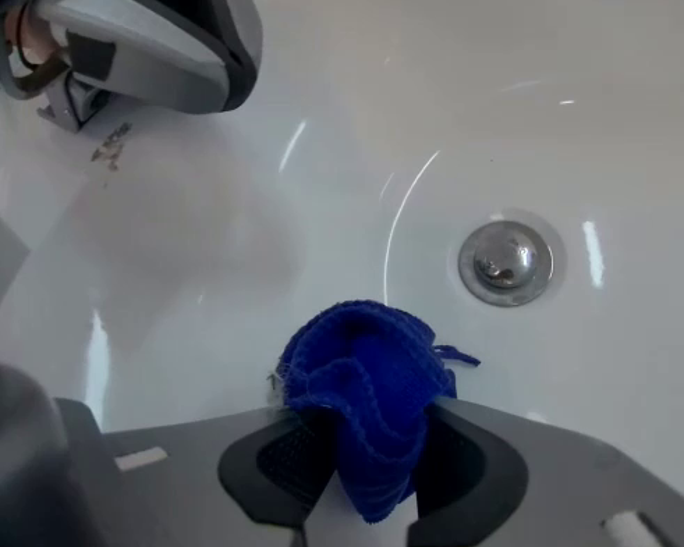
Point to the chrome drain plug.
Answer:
[504, 263]

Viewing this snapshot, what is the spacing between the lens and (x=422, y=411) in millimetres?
65

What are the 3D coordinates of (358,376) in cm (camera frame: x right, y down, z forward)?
(0.5, 3.8, 7.2)

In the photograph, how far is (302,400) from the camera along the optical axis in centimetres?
7.3

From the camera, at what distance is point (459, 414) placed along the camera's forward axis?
0.179 feet

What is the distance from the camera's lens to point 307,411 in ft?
0.238

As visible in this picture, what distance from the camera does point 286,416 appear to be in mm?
69

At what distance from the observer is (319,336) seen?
0.084 m

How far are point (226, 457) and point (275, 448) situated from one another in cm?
1.7

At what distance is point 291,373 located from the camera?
0.079 m

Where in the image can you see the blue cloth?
[357, 386]

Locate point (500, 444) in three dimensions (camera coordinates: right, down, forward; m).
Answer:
(0.041, 0.047, 0.036)

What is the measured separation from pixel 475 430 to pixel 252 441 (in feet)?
0.225

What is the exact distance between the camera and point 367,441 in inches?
2.43
